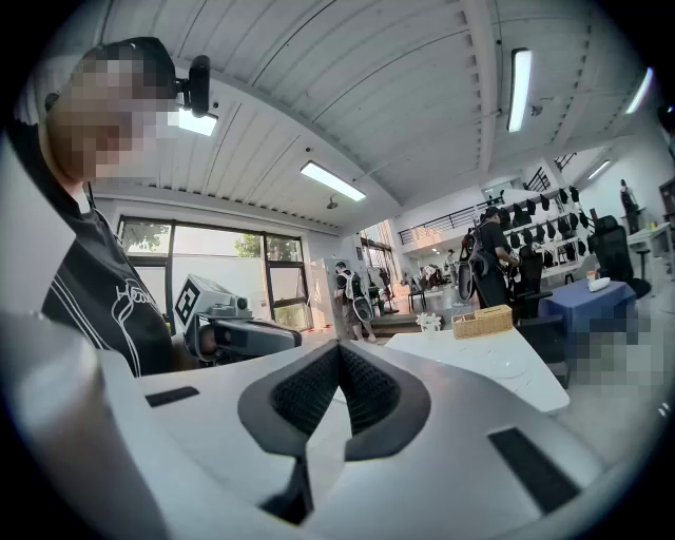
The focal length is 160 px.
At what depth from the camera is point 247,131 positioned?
128.2cm

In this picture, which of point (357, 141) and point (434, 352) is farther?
point (357, 141)

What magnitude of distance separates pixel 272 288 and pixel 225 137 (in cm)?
257.6

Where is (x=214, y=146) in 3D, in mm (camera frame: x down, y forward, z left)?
(-1356, 1292, 1446)

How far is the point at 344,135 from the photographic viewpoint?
1.698 m

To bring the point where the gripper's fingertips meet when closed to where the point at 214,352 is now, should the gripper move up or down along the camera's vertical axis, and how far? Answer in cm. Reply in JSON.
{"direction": "down", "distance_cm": 6.0}

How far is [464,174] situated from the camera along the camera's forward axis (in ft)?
8.802

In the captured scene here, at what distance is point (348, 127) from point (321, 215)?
2.221m

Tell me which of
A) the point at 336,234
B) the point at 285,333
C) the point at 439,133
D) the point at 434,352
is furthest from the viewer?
the point at 336,234

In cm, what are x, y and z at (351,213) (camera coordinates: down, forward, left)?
(-123.1, 380.3, -28.6)

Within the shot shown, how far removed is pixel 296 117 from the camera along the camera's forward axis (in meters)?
1.275

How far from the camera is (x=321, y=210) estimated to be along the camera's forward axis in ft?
11.190

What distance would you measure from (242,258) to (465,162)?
474.4 cm

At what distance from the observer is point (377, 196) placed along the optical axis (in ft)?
10.490

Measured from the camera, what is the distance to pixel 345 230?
14.676ft

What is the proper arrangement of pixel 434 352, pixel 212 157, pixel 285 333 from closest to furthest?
pixel 285 333
pixel 434 352
pixel 212 157

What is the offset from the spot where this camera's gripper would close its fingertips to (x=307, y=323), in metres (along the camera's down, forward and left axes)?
(1.252, 3.205, 0.706)

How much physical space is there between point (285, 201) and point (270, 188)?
19.33 inches

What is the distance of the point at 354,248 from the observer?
4.652 metres

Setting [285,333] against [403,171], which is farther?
[403,171]

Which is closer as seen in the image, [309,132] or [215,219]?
[309,132]

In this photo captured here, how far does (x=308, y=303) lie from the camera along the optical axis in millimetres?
3434

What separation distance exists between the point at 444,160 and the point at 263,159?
2992mm

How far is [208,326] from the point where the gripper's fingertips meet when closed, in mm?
162

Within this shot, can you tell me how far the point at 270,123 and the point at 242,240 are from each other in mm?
2196

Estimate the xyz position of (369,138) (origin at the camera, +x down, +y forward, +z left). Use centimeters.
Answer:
(-166.9, 178.7, -39.4)

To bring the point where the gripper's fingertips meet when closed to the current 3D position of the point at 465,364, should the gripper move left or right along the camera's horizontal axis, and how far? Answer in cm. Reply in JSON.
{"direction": "right", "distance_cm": 46.8}
